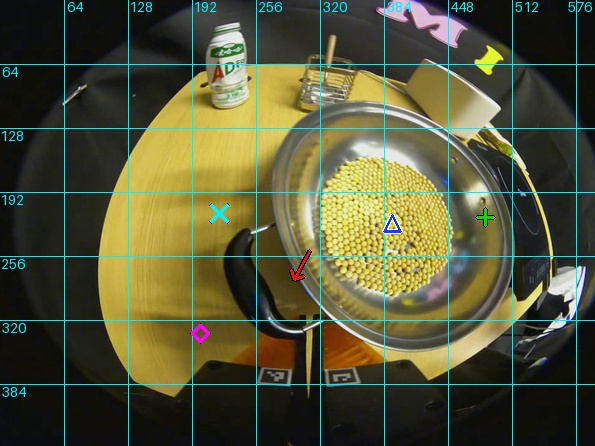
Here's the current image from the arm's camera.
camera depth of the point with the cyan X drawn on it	0.194 metres
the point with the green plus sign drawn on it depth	0.178 metres
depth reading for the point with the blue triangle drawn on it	0.194 metres
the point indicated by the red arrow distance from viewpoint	0.179 metres
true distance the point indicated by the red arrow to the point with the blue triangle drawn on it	0.119 metres
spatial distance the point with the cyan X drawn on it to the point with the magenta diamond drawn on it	0.137 metres
